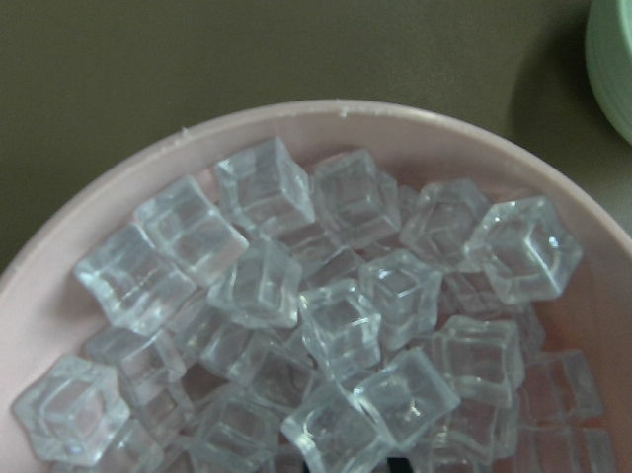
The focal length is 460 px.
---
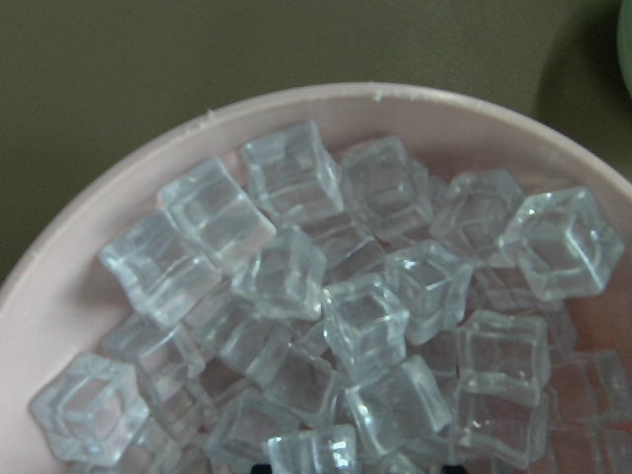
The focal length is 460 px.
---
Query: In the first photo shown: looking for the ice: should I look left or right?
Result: Left
